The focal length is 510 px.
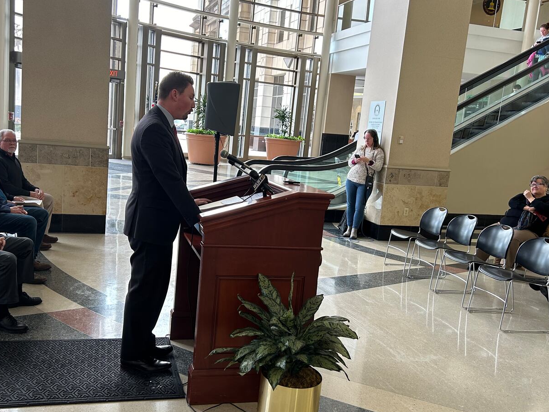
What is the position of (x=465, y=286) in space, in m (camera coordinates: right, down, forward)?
(1.96, 0.83, 5.34)

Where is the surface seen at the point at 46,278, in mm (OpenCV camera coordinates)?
(-2070, 661, 4473)

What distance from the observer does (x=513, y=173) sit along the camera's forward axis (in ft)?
29.9

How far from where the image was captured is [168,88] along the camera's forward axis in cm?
283

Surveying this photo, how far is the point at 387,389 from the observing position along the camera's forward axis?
10.5 feet

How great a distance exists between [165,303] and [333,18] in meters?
14.4

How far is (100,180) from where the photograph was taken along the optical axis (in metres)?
6.07

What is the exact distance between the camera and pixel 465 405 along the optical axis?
313 cm

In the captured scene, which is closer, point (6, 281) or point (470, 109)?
point (6, 281)

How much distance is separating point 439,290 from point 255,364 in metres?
3.60

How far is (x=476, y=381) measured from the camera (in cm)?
347

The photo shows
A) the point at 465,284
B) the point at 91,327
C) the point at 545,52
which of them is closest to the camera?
the point at 91,327

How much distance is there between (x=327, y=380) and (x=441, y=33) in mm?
5908

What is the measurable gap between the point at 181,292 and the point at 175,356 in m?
0.45

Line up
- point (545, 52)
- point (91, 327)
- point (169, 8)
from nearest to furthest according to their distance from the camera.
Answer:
point (91, 327), point (545, 52), point (169, 8)

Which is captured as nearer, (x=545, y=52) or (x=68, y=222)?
(x=68, y=222)

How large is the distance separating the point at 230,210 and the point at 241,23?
15.5 m

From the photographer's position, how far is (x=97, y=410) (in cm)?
257

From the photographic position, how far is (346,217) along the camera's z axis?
26.2 ft

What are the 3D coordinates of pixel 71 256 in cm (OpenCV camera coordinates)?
(-214, 54, 520)

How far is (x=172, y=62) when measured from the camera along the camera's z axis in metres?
15.7

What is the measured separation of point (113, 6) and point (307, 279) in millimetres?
13690
